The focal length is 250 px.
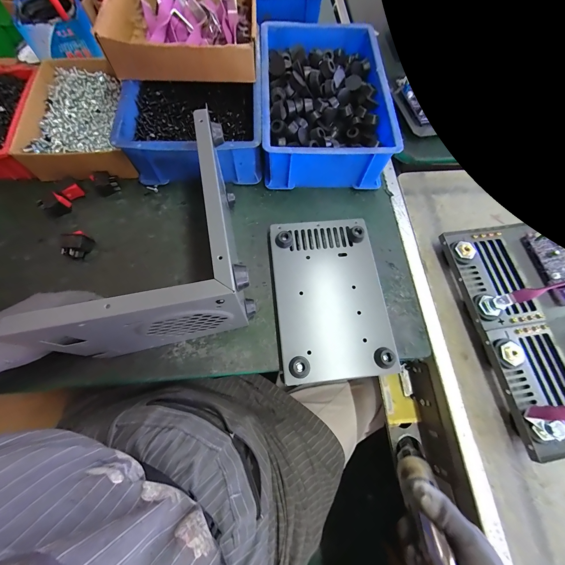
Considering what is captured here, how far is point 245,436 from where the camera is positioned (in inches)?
14.50

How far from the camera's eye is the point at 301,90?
1.303 ft

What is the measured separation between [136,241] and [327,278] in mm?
291

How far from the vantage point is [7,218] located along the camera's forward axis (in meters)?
0.383

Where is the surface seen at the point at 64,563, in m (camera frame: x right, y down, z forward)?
(-0.111, 0.143, 0.128)

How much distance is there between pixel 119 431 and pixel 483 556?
39.7 cm

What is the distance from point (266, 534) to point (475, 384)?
0.333m

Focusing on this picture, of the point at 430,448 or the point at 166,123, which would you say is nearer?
the point at 430,448

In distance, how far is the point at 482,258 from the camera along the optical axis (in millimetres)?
388

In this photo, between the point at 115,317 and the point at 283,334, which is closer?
the point at 115,317

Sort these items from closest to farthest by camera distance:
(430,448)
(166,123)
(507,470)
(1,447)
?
(1,447)
(507,470)
(430,448)
(166,123)

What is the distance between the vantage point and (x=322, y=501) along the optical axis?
403 millimetres

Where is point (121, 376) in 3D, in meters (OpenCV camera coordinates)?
(-0.204, 0.119, 0.321)

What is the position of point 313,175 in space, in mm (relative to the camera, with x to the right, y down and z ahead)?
(51, -172, 408)

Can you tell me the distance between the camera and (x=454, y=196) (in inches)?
17.56

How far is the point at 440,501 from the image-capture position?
0.248m

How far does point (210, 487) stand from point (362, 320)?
27.5 cm

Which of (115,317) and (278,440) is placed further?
(278,440)

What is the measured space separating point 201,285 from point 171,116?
1.220 ft

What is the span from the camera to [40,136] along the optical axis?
39.7 cm

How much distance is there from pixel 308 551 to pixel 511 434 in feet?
1.104

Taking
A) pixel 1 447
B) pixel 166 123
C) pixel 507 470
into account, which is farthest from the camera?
pixel 166 123

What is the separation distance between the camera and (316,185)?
427 mm
